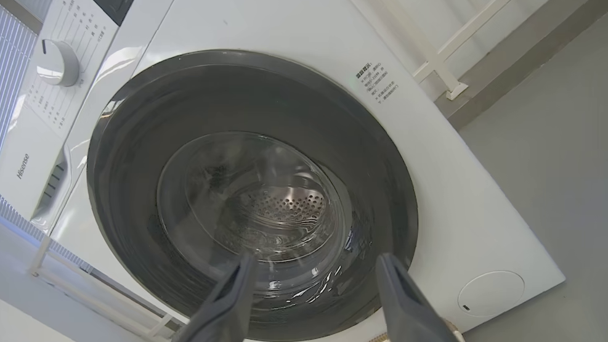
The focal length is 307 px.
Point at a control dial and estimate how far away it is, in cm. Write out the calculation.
Pixel: (58, 62)
Endpoints: (34, 60), (79, 66)
Span in pixels = √((79 − 34)² + (66 − 60)²) = 45 px
True span ≈ 5.2 cm
Distance = focal length × true span ÷ span in pixels = 307 × 5.2 ÷ 45 = 35.5 cm
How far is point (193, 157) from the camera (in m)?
0.439
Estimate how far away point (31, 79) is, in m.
0.382
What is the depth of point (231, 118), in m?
0.370
